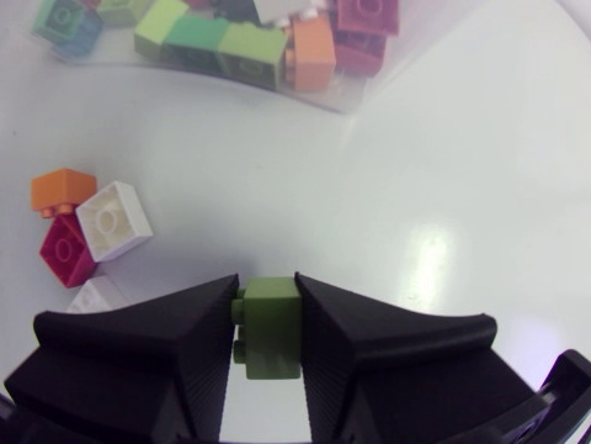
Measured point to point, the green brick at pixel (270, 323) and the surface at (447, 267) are 5 inches apart.
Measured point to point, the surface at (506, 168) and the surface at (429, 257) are 4 inches apart.
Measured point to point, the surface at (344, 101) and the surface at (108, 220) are 5 inches apart.
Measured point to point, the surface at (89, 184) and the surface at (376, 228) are 7 inches apart.
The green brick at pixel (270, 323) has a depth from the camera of 3 inches.
